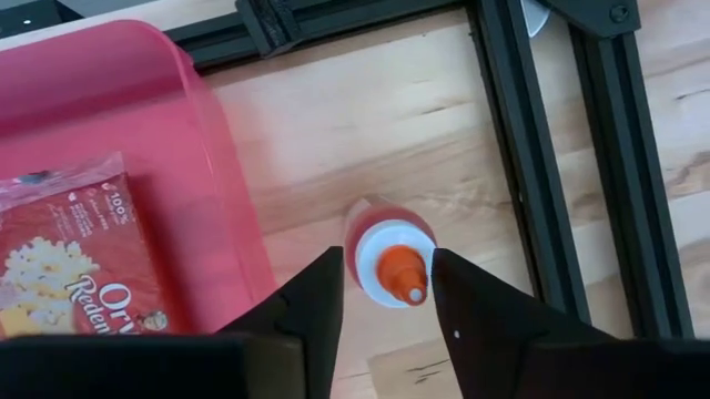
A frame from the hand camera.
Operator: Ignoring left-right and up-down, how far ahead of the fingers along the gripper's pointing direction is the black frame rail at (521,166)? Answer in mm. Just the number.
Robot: 95
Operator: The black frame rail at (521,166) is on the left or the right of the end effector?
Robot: right
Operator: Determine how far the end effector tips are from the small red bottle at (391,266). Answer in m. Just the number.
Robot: 0.002
